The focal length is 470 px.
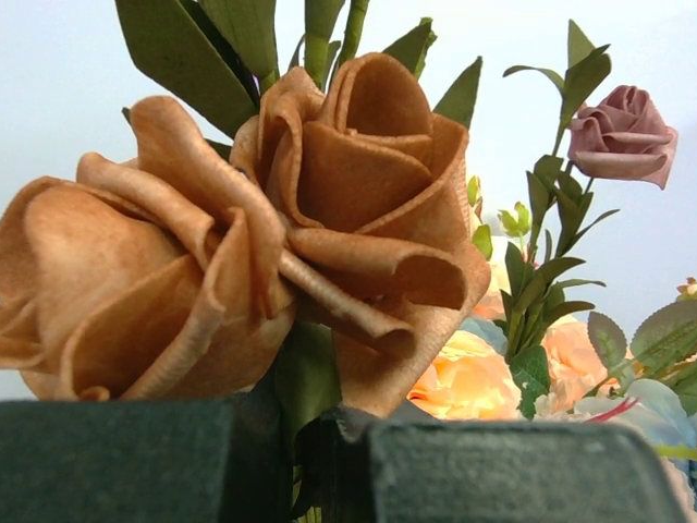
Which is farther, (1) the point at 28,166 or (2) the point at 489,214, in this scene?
(2) the point at 489,214

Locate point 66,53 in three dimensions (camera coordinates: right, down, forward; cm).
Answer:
(-19.9, -14.7, 31.4)

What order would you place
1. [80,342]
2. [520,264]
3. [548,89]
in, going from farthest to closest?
1. [548,89]
2. [520,264]
3. [80,342]

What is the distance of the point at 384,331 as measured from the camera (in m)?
0.074

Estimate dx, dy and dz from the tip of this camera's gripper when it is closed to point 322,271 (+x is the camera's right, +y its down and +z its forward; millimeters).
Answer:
(8, -18, -71)

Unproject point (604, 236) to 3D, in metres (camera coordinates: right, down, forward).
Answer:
(0.265, -0.025, 0.508)

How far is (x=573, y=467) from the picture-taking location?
0.033 m

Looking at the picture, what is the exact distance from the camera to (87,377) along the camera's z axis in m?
0.064

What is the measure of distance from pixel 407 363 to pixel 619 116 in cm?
19.2

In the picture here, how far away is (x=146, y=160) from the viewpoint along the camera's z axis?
78 mm

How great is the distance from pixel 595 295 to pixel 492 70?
265 mm

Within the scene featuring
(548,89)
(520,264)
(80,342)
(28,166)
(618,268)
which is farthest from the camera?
(618,268)

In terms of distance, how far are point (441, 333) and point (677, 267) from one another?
1.923ft

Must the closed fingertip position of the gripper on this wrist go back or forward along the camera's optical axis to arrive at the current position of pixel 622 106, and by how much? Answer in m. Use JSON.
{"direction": "forward", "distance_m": 0.069}

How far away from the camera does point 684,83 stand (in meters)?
0.498

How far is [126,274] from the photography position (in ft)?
0.222

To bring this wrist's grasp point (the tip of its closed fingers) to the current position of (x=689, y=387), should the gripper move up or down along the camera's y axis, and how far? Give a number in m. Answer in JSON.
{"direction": "down", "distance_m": 0.030}

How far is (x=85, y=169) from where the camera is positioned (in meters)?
0.078

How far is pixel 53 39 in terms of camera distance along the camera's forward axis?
310 mm

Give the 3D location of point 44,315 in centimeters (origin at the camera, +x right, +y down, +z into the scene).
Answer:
(-4.4, 0.8, 6.5)

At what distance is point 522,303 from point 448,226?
0.203m

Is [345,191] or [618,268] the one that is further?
[618,268]

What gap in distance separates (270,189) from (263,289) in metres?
0.018

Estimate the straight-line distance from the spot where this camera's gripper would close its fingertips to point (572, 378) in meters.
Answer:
0.225

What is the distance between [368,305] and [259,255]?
0.75 inches

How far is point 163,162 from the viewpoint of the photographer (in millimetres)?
77
